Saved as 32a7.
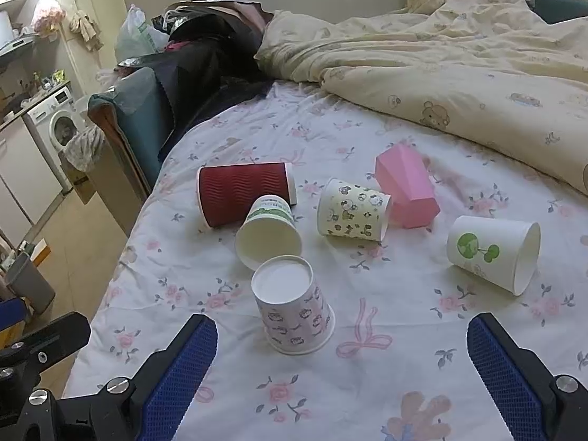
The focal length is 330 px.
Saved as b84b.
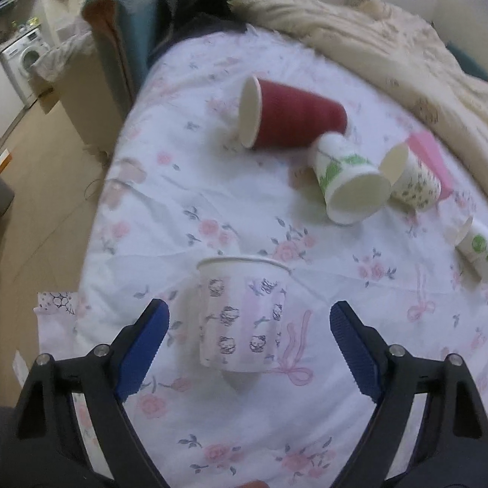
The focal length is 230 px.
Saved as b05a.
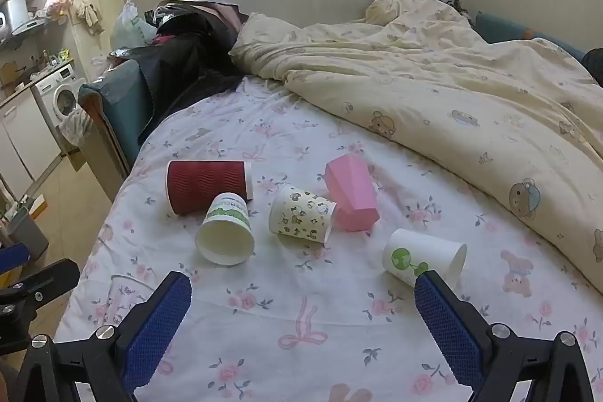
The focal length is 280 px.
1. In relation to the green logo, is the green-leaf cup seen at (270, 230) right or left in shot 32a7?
left
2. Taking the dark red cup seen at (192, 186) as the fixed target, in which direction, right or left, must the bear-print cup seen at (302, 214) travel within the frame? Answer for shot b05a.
left
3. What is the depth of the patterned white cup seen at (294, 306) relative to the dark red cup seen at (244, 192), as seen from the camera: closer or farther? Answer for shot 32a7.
closer
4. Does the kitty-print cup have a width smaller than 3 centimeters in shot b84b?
No.
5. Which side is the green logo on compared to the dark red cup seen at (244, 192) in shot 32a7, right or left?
right
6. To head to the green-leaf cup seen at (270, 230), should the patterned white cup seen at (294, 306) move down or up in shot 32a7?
up
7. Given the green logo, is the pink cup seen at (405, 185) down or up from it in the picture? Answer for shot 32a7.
up
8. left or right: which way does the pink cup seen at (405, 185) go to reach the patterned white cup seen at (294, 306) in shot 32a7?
left
